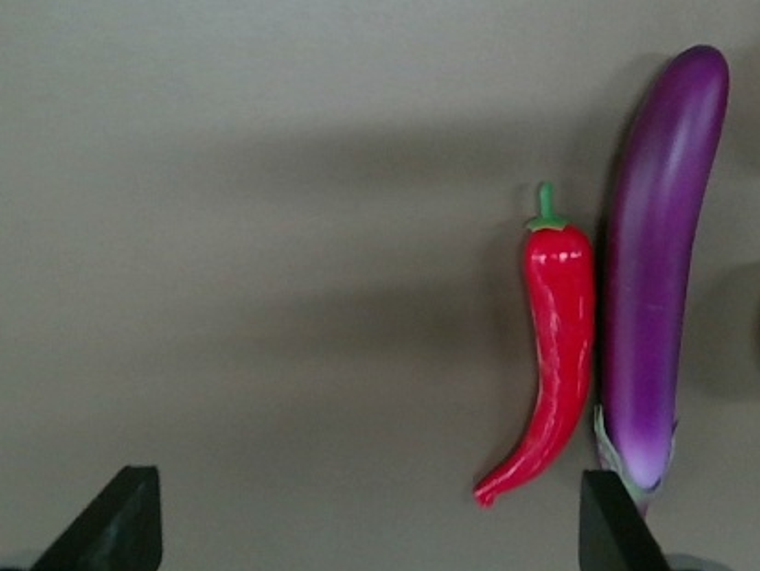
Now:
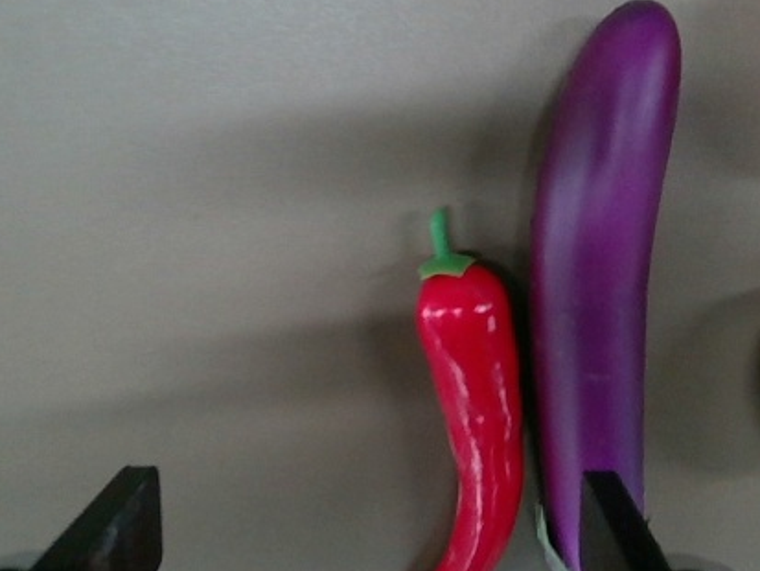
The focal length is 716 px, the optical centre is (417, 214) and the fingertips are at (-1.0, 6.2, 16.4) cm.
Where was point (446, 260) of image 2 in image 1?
[549, 219]
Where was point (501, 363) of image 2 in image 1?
[583, 297]
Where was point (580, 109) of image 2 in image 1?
[655, 120]
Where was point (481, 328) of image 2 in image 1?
[572, 269]
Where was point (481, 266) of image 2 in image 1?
[574, 225]
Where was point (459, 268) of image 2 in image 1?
[559, 224]
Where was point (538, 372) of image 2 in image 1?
[609, 305]
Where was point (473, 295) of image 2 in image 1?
[569, 245]
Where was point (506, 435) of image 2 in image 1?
[582, 350]
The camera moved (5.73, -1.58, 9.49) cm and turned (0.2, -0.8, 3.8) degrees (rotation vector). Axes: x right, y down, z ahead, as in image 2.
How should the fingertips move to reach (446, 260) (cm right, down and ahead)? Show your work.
In image 1: (549, 219)
Lens distortion: small
Without the rotation = (549, 219) rotated by (-0.2, 0.8, -3.8) degrees = (559, 212)
Disparity in x = 559 − 446 = 113 px
Pixels from centre = 559 − 417 = 142 px
Depth = (focal length × move right − pixels from centre × move ahead) ÷ disparity = (716 × 5.73 − 142 × 9.49) ÷ 113 = (4102.68 − 1347.58) ÷ 113 = 2755.1 ÷ 113 = 24.4 cm
Right of the camera = (x − centre x) × depth ÷ focal length = (446 − 417) × 24.4 ÷ 716 = 1.0 cm
Down from the camera = (y − centre y) × depth ÷ focal length = (260 − 214) × 24.4 ÷ 716 = 1.6 cm
Offset = (right, down, depth) − fingertips = (1.0, 1.6, 24.4) − (-1.0, 6.2, 16.4) = (2.0, -4.6, 8.0) cm
Is that point where the fingertips would close? no
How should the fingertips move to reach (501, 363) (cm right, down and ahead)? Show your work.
In image 1: (583, 297)
Lens distortion: small
Without the rotation = (583, 297) rotated by (-0.2, 0.8, -3.8) degrees = (599, 288)
Disparity in x = 599 − 501 = 98 px
Pixels from centre = 599 − 417 = 182 px
Depth = (focal length × move right − pixels from centre × move ahead) ÷ disparity = (716 × 5.73 − 182 × 9.49) ÷ 98 = (4102.68 − 1727.18) ÷ 98 = 2375.5 ÷ 98 = 24.2 cm
Right of the camera = (x − centre x) × depth ÷ focal length = (501 − 417) × 24.2 ÷ 716 = 2.8 cm
Down from the camera = (y − centre y) × depth ÷ focal length = (363 − 214) × 24.2 ÷ 716 = 5.0 cm
Offset = (right, down, depth) − fingertips = (2.8, 5.0, 24.2) − (-1.0, 6.2, 16.4) = (3.8, -1.2, 7.8) cm
Is that point where the fingertips would close? no
